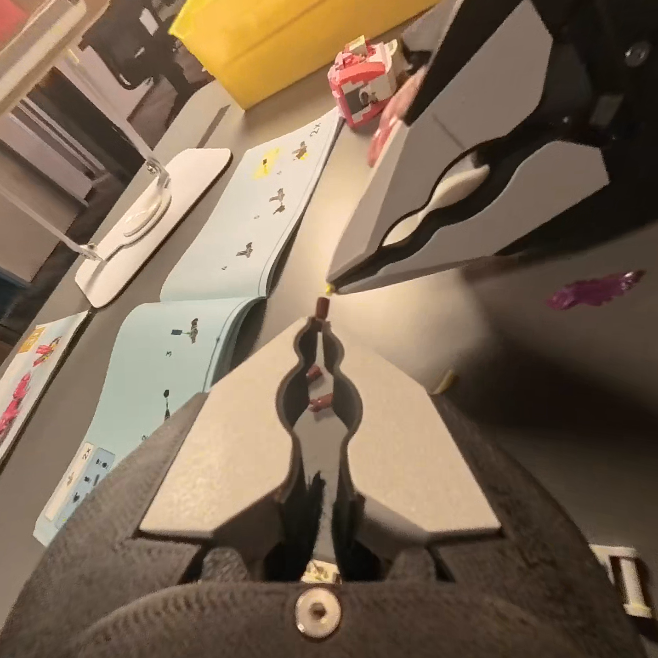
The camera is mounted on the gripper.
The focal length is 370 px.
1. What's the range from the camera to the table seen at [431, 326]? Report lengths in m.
Approximately 0.176 m.
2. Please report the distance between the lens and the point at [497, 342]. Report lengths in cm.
Approximately 15.6 cm.
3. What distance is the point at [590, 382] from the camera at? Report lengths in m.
Approximately 0.130 m.
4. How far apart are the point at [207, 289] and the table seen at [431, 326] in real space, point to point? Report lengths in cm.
Approximately 18.4 cm.
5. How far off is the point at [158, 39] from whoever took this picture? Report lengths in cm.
Approximately 237.4 cm.
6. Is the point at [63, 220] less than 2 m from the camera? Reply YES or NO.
NO.
